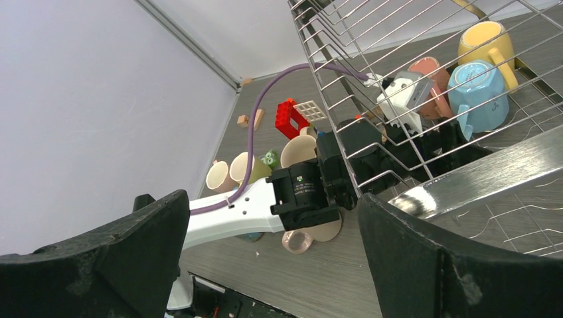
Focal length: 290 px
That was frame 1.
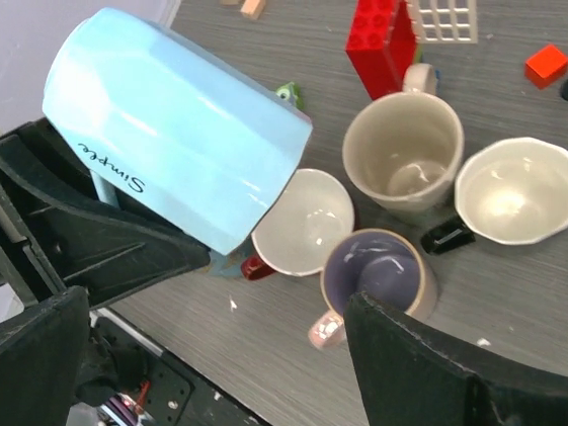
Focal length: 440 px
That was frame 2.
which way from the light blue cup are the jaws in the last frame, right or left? right
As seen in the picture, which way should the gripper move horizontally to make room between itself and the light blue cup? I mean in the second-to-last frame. left
